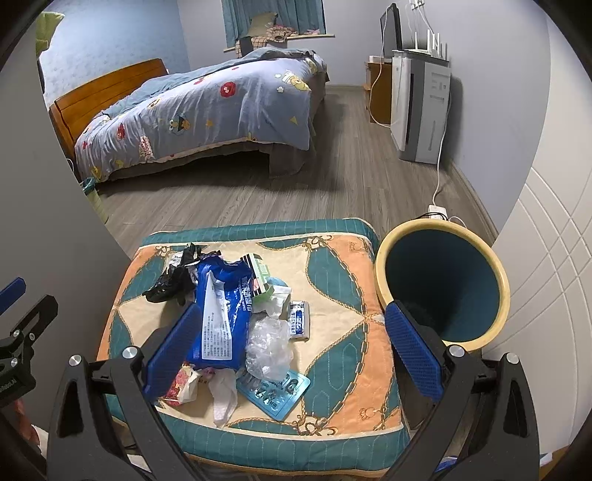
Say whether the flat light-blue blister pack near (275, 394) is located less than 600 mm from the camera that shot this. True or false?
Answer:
true
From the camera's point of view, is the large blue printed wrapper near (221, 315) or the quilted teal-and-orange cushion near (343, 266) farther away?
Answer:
the quilted teal-and-orange cushion
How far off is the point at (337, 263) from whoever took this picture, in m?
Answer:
about 0.371 m
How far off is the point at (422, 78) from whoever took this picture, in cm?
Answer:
about 72.5 cm
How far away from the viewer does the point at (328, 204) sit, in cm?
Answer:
about 87.0 cm
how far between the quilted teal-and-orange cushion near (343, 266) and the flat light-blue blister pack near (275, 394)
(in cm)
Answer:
about 22.2 cm
